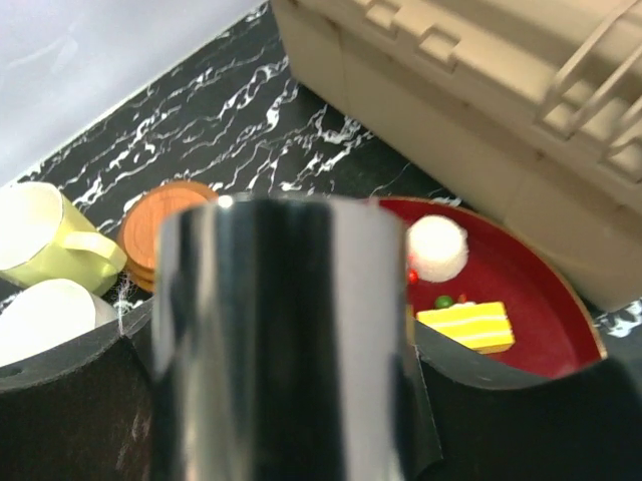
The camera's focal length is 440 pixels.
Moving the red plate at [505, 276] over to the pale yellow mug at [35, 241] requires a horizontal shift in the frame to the left.
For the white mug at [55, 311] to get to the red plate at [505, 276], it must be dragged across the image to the right.
